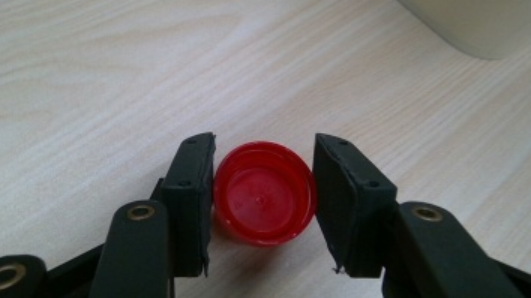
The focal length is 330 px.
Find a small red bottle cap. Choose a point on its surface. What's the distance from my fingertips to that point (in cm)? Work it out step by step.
Where the fingertips would meet: at (264, 166), depth ≈ 11.4 cm
Small red bottle cap: at (264, 205), depth ≈ 9.2 cm
Ahead = object depth − fingertip depth = 9.2 − 11.4 = -2.2 cm
Right of the fingertips ≈ -0.2 cm
Down from the fingertips ≈ 1.0 cm
Distance = √(ahead² + right² + down²) = √((-2.2)² + (-0.2)² + 1.0²) = 2.4 cm
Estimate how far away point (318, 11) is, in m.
0.168
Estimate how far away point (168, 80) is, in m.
0.138
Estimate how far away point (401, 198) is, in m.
0.127
